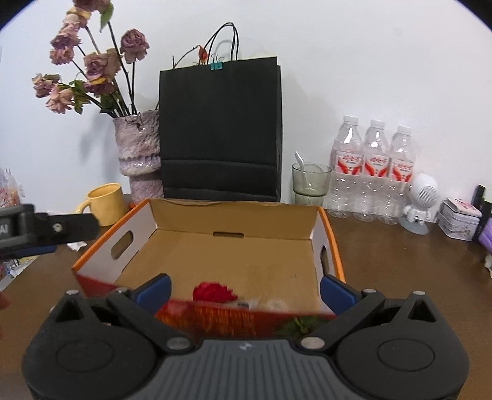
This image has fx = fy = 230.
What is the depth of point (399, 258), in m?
0.36
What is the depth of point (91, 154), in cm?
65.6
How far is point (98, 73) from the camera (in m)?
0.30
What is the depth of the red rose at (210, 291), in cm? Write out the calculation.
Physical size ≈ 5.1 cm
Edges: (193, 290), (236, 294)
Apparent size = sqrt((236 - 193)^2 + (294 - 290)^2) = 43 px
Depth = focal length * physical size / apparent size = 230 * 5.1 / 43 = 27.3 cm
